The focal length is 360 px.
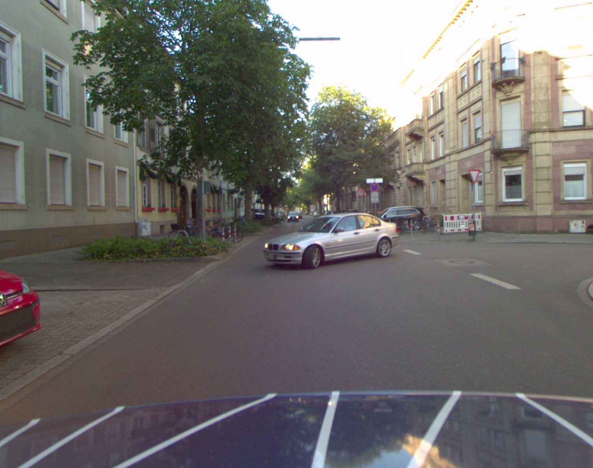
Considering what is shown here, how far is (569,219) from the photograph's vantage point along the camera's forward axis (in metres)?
16.0

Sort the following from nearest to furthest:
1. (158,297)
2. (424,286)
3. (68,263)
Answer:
(424,286)
(158,297)
(68,263)

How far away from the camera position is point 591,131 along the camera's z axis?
15341mm

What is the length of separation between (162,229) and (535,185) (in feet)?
75.6

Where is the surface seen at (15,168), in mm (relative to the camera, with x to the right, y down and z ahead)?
(-9144, -2221, 12975)

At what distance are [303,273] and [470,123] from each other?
17081 mm

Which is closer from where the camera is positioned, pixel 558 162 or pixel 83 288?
pixel 83 288

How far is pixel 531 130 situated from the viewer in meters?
16.4

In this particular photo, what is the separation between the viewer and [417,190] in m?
31.1

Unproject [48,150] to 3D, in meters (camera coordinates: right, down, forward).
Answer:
(-9.06, -3.13, 14.38)

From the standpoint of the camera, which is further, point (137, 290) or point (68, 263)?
point (68, 263)

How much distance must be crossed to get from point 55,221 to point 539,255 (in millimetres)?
17409

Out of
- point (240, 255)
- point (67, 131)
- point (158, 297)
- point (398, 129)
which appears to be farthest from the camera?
point (398, 129)

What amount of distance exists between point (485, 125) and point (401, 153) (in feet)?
54.3

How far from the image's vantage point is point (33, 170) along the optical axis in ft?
44.7

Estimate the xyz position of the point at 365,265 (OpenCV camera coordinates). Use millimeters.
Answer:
(2068, 899, 10308)

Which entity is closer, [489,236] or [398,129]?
[489,236]

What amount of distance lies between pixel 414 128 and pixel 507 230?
1397cm

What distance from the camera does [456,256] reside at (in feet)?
37.5

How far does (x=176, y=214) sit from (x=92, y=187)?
35.2 feet

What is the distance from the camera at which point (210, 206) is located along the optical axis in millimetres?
38746

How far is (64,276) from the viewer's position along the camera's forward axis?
10.2m

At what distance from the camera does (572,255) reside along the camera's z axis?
10705 mm
